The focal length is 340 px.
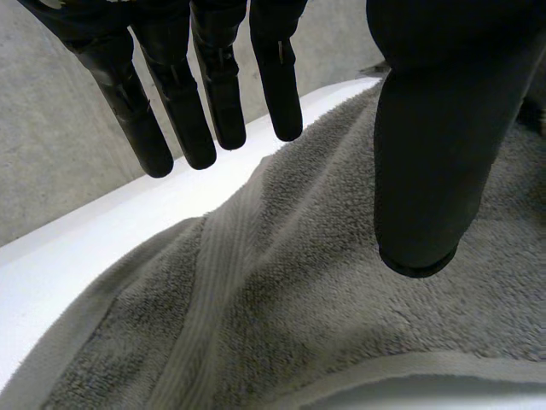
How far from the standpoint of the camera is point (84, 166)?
0.663 meters

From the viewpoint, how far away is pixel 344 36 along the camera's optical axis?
1089 mm

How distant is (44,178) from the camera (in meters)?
0.623

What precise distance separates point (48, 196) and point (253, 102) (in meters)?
0.530

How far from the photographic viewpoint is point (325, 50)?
3.436ft

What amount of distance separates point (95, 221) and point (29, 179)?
0.569 ft

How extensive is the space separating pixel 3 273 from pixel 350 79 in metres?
1.065

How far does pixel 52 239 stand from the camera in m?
0.544

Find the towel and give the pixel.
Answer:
(282, 315)

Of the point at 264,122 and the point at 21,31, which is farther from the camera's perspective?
the point at 264,122

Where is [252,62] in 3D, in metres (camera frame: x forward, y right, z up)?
(0.880, -0.057, 0.382)

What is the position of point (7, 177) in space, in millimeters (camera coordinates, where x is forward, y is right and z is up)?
(587, -472, 54)

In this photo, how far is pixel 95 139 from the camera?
0.669 m

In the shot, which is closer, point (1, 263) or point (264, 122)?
point (1, 263)

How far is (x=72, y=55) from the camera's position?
0.629 meters

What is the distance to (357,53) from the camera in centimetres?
113.9

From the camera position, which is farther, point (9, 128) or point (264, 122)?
point (264, 122)

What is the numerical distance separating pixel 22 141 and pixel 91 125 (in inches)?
4.71
